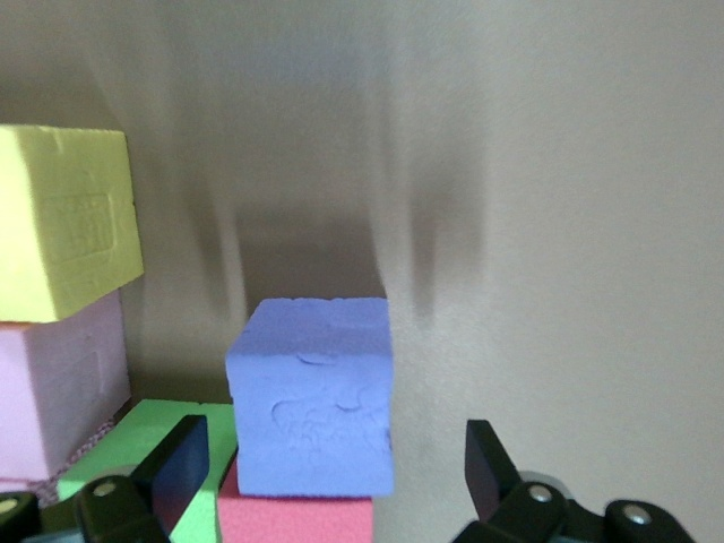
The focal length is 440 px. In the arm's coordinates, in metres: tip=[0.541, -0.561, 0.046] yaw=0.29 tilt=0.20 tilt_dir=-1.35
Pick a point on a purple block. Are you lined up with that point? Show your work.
Purple block: pixel (311, 396)
Going straight down, the gripper lands at: (338, 442)
Offset right in the picture ≈ -0.006 m
Offset up in the picture ≈ 0.030 m
Picture right, in the arm's axes = (cos(yaw), sin(yaw)) = (cos(0.29), sin(0.29)) = (0.958, 0.286)
Picture up, in the arm's axes = (-sin(yaw), cos(yaw)) = (-0.286, 0.958)
Move = offset right × picture right + offset up × picture up = -0.006 × (0.958, 0.286) + 0.030 × (-0.286, 0.958) = (-0.014, 0.027) m
Target = tip + move = (0.541, -0.561) + (-0.014, 0.027) = (0.527, -0.534) m
Length of the move = √((-0.014)² + 0.027²) = 0.030 m
Lined up (within 0.02 m)? 0.030 ≥ 0.02, so no
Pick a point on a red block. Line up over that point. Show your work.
Red block: pixel (294, 518)
Going straight down, the gripper lands at: (338, 442)
Offset right in the picture ≈ -0.015 m
Offset up in the picture ≈ -0.024 m
Picture right, in the arm's axes = (cos(yaw), sin(yaw)) = (cos(0.29), sin(0.29)) = (0.958, 0.286)
Picture up, in the arm's axes = (-sin(yaw), cos(yaw)) = (-0.286, 0.958)
Move = offset right × picture right + offset up × picture up = -0.015 × (0.958, 0.286) + (-0.024) × (-0.286, 0.958) = (-0.008, -0.027) m
Target = tip + move = (0.541, -0.561) + (-0.008, -0.027) = (0.533, -0.588) m
Length of the move = √((-0.008)² + (-0.027)²) = 0.028 m
Lined up before moving (within 0.02 m)? 0.028 ≥ 0.02, so no
